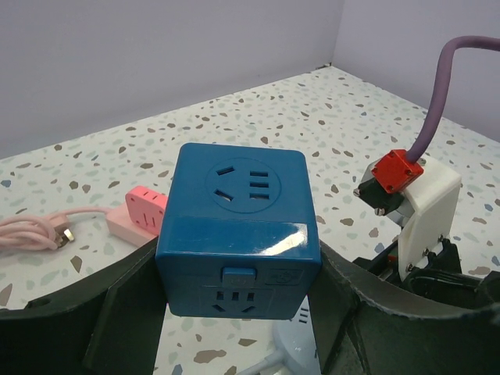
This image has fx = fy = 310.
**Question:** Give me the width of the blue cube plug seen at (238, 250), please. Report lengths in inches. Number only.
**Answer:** 2.2

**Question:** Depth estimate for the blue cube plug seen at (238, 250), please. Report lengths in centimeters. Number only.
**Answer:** 10.3

